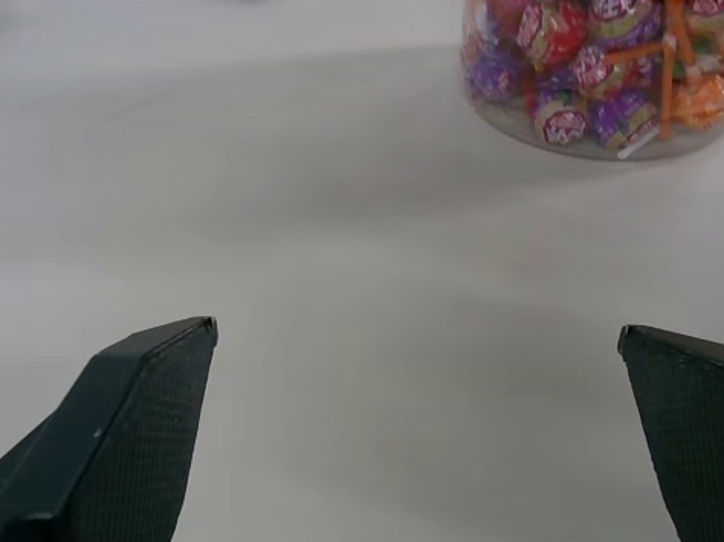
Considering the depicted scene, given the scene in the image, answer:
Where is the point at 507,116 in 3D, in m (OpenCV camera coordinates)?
(0.067, -0.071, 0.279)

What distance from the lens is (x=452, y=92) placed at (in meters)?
0.311

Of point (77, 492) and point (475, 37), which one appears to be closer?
point (77, 492)

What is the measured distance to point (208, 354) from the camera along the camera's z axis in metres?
0.099

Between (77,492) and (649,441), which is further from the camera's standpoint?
(649,441)

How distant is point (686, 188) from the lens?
0.250m

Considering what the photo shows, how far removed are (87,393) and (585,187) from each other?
0.231 meters

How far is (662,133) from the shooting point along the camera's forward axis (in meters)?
0.247

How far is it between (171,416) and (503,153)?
22.7cm

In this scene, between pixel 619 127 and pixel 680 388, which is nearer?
pixel 680 388

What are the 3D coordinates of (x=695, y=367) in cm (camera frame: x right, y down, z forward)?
(4.5, 1.3, 7.9)

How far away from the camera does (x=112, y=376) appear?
0.070 meters

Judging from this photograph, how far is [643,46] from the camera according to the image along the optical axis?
227 millimetres

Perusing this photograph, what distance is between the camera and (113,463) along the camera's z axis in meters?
0.063

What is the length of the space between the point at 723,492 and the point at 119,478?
71 millimetres

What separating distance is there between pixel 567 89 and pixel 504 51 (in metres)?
0.032

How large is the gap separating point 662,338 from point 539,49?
0.189m

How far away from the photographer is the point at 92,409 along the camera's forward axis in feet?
0.214

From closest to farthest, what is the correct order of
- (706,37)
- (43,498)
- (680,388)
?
1. (43,498)
2. (680,388)
3. (706,37)

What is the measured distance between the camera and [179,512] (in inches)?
3.25

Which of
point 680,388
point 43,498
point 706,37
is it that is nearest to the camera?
point 43,498

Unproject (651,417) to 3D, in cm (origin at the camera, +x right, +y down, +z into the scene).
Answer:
(4.5, 2.3, 9.1)

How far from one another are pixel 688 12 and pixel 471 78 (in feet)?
0.325
